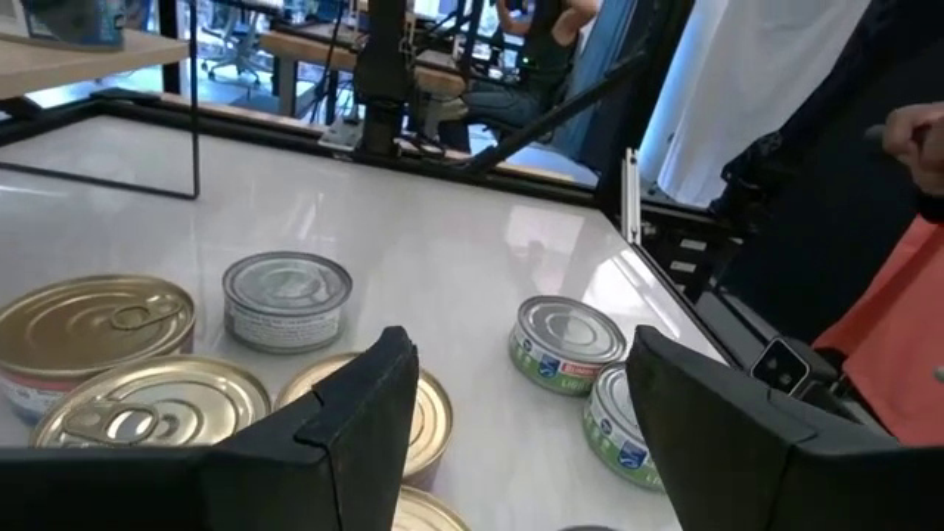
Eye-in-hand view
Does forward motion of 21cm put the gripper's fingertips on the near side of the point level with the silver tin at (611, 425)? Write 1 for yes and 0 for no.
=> 0
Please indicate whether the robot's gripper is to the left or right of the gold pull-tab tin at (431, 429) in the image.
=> Right
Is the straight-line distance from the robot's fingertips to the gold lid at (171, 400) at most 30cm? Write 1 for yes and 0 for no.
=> 1
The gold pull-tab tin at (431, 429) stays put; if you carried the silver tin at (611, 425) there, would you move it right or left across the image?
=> Left
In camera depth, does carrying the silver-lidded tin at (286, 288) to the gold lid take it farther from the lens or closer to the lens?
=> Closer
